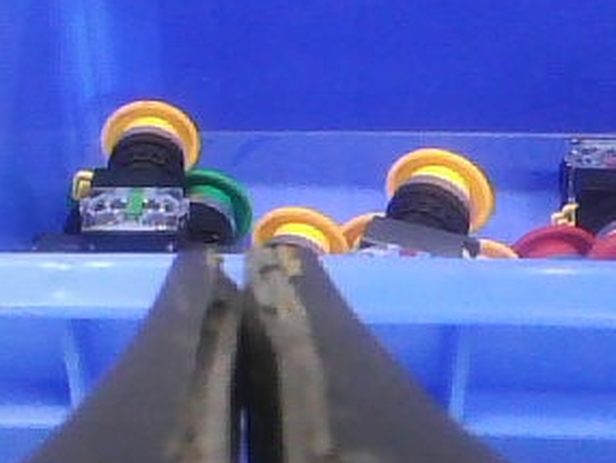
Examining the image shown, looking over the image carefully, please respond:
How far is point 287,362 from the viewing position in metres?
0.089

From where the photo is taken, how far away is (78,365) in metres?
0.181

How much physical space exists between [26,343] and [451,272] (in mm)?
72

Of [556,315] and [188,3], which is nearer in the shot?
[556,315]

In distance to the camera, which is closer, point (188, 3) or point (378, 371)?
point (378, 371)

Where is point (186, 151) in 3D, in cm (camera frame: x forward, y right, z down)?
(40.1, -4.6, -3.0)

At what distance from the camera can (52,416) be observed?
18.9cm

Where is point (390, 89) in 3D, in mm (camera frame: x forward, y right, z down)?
(486, 38, -65)

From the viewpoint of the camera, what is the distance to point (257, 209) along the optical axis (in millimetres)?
460

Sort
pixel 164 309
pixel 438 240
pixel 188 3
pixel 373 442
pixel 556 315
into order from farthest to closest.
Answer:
pixel 188 3
pixel 438 240
pixel 556 315
pixel 164 309
pixel 373 442

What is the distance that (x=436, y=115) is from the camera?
0.494 meters

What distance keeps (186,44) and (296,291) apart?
1.260 feet

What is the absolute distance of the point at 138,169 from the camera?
1.239ft

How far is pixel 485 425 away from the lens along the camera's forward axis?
192mm

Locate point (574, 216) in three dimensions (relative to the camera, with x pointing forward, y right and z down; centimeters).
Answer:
(43.7, 10.6, -0.7)

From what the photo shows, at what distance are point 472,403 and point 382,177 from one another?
0.292m

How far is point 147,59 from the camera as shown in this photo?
0.475 metres

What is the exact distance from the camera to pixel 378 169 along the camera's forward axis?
48.2 cm

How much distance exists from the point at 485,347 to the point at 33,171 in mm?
264

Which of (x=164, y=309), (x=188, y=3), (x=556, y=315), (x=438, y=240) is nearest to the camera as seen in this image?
(x=164, y=309)

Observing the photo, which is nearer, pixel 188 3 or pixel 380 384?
pixel 380 384
